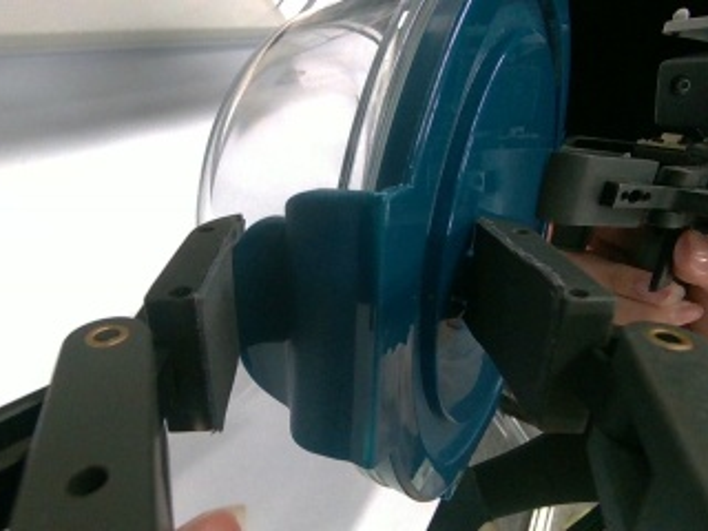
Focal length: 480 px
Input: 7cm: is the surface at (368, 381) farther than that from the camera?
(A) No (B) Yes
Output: B
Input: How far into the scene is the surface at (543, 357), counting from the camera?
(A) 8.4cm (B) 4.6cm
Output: A
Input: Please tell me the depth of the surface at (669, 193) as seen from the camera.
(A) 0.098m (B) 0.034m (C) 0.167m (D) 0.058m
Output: C
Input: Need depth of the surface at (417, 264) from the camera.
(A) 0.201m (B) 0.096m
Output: B
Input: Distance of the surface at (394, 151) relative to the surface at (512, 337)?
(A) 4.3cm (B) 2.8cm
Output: A
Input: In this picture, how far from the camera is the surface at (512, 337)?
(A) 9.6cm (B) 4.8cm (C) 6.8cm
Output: A
